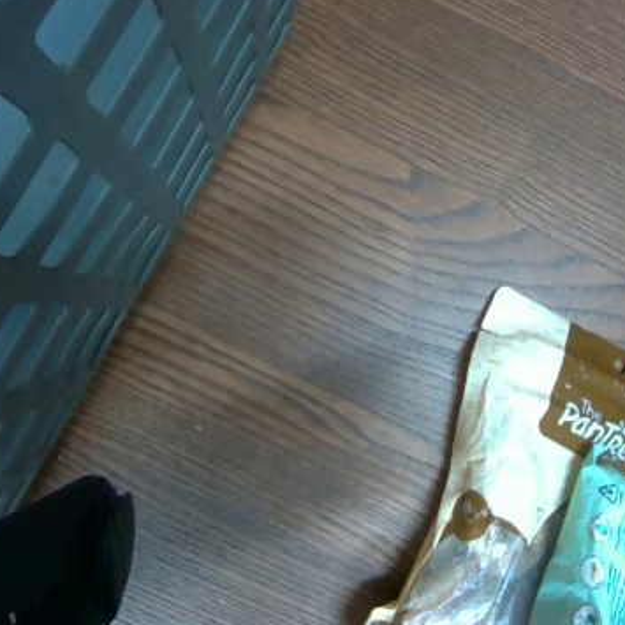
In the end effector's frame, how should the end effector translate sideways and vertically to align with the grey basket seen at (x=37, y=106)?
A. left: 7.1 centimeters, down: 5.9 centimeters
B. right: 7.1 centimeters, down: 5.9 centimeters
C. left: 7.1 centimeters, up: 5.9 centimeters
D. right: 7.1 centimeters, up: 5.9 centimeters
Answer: C. left: 7.1 centimeters, up: 5.9 centimeters
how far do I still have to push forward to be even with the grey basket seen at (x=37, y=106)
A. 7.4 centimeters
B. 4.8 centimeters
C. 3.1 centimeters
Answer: B. 4.8 centimeters
